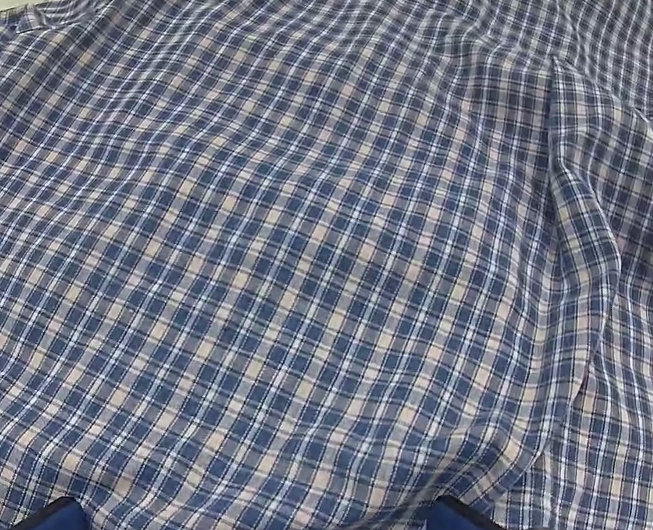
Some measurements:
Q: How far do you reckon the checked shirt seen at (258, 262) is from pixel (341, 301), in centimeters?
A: About 3.3 centimeters
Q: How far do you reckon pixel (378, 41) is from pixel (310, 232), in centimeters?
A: About 12.1 centimeters
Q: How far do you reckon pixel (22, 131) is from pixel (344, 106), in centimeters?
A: About 14.8 centimeters
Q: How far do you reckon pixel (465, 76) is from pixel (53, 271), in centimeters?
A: About 20.7 centimeters
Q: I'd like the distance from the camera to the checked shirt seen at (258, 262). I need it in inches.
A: About 7.4 inches
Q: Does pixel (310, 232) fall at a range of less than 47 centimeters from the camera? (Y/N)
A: Y
